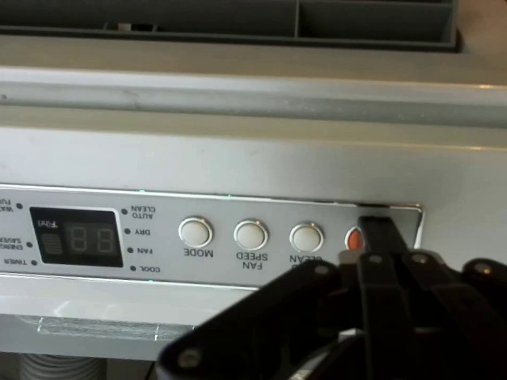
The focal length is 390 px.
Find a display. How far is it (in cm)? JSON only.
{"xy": [76, 231], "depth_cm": 18.1}
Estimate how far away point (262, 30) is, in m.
0.211
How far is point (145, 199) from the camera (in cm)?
17.4
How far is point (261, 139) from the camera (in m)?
0.163
